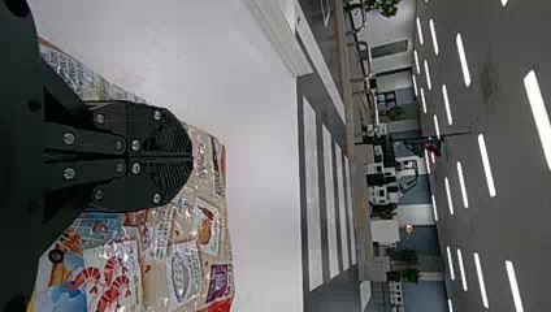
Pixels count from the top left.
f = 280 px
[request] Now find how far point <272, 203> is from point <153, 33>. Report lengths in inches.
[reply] 11.9 inches
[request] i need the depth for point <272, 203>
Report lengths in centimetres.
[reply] 47.0 centimetres
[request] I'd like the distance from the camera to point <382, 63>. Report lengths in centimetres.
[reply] 1485.8 centimetres
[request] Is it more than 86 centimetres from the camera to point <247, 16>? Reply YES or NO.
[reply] NO
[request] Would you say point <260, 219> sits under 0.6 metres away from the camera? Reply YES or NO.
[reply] YES
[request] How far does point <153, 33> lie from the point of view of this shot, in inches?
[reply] 10.7 inches
